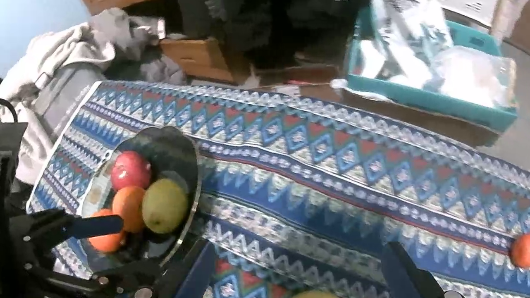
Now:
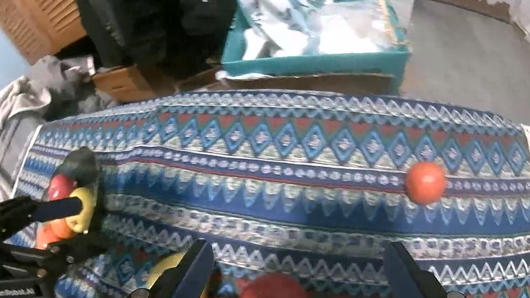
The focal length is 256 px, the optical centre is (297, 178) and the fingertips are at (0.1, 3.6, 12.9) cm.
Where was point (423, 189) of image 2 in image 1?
[528, 258]
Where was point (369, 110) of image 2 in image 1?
[497, 173]
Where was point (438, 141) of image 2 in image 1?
out of view
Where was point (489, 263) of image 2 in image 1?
out of view
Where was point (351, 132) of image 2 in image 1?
[479, 191]
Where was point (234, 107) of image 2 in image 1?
[377, 135]
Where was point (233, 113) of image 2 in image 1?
[376, 140]
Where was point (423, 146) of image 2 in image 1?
[526, 216]
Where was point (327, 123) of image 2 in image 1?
[463, 177]
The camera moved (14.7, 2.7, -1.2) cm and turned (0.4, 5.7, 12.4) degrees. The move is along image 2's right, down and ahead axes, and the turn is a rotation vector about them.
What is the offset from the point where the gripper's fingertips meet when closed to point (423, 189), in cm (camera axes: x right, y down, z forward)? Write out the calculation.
In image 1: (528, 258)
Lens distortion: too large to triangulate
Estimated depth ~ 24.7 cm
Right of the camera ~ 13.4 cm
Down from the camera ~ 1.2 cm
From the fingertips = (right, down, depth) - fingertips = (13.4, 1.2, 24.7) - (0.1, 3.6, 12.9) = (13.3, -2.4, 11.8) cm
Between the fingers? no
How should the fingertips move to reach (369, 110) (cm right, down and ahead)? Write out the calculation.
In image 1: (497, 173)
Lens distortion: too large to triangulate
Estimated depth ~ 31.0 cm
Right of the camera ~ 9.2 cm
Down from the camera ~ -8.7 cm
From the fingertips = (right, down, depth) - fingertips = (9.2, -8.7, 31.0) - (0.1, 3.6, 12.9) = (9.1, -12.3, 18.1) cm
Between the fingers? no
